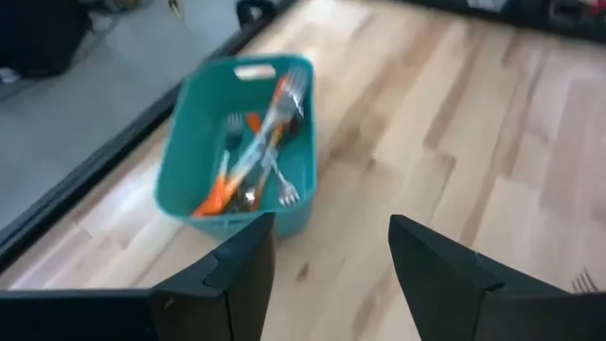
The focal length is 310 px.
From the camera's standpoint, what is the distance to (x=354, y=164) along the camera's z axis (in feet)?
1.18

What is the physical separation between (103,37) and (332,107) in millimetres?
2405

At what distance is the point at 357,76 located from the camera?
0.44 m

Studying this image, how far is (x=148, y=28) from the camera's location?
2.14 m

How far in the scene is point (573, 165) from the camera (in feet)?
1.08

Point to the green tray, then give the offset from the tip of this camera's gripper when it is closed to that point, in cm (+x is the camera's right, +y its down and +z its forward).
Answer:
[237, 133], offset (-9.7, -7.0, 28.2)

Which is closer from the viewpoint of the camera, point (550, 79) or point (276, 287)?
point (276, 287)

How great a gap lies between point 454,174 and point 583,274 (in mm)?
139

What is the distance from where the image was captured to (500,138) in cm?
35.8

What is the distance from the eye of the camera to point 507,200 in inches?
12.44

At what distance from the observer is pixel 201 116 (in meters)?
0.36

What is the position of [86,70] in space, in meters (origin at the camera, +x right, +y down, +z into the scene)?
(-1.393, -0.654, 1.929)

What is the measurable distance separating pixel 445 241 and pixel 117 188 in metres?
0.39

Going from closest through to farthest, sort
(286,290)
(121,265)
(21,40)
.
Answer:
(286,290), (121,265), (21,40)

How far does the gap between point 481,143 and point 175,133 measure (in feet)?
1.12

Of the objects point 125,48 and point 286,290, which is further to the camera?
point 125,48

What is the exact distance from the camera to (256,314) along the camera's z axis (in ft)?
0.26

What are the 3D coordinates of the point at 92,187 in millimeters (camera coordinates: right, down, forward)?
(-260, 17, 371)
